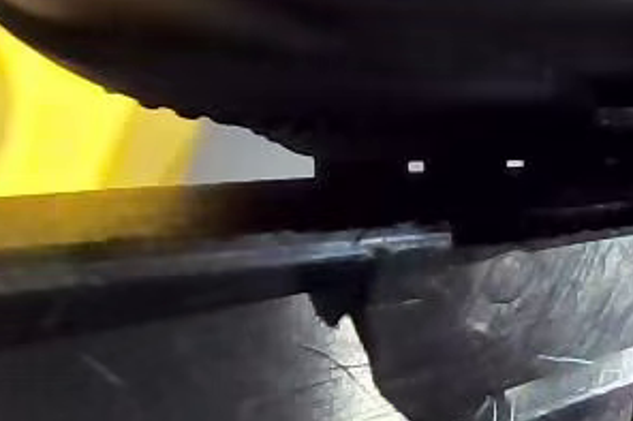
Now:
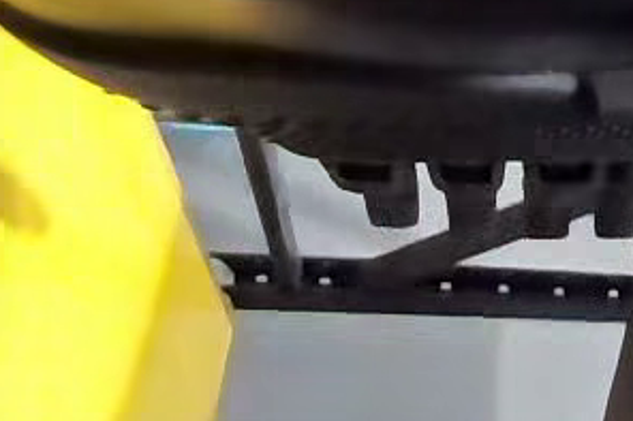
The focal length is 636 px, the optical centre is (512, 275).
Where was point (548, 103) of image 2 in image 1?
on the gripper
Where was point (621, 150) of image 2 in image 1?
on the gripper
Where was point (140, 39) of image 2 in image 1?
on the gripper
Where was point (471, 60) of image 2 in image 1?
on the gripper
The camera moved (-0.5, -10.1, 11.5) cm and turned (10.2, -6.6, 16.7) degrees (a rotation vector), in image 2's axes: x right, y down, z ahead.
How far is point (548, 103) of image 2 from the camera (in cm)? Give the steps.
In image 1: it moves with the camera, so can't triangulate
Depth ~ 5.9 cm
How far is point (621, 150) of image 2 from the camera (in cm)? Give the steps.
In image 1: it moves with the camera, so can't triangulate
Depth ~ 7.2 cm
